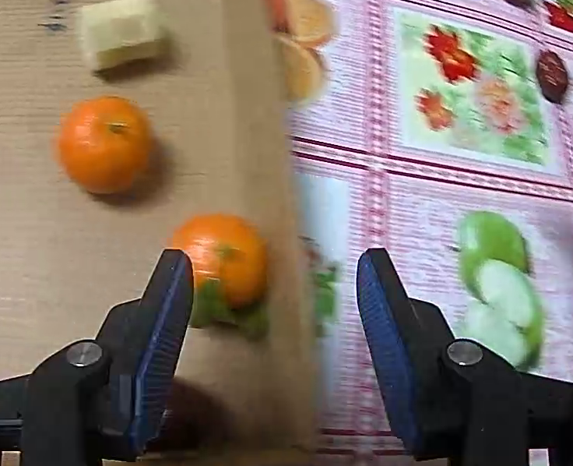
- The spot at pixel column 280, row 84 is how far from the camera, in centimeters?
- 17.0 centimeters, roughly.
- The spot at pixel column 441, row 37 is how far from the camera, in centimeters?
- 25.2 centimeters, roughly.
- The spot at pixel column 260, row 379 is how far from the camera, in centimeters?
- 16.6 centimeters, roughly.
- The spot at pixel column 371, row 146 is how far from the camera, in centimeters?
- 21.6 centimeters, roughly.
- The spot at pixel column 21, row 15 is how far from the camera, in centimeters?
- 19.5 centimeters, roughly.
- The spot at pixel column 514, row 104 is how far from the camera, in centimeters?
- 24.4 centimeters, roughly.
